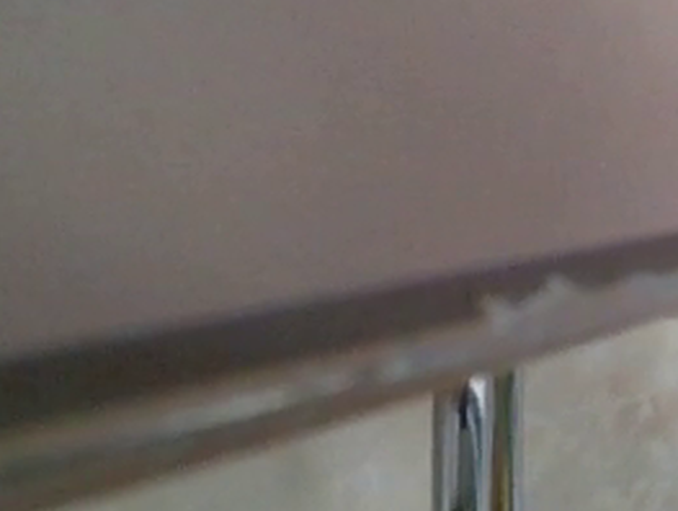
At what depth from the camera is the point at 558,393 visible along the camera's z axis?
188 millimetres

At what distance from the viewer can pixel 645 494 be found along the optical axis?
217mm

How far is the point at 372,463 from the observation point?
0.505ft

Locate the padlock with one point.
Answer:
[478, 470]

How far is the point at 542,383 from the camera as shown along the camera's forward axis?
18.4cm

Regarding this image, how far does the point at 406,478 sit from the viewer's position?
0.523 ft

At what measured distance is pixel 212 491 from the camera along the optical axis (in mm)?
133
